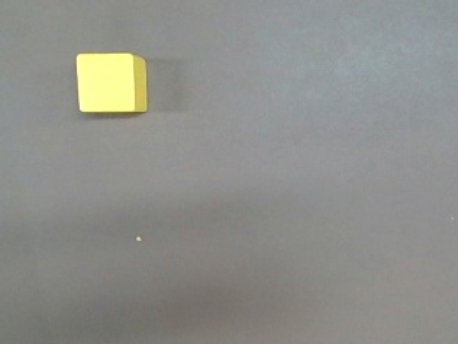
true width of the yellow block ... 5.7cm
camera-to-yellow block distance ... 48.3cm
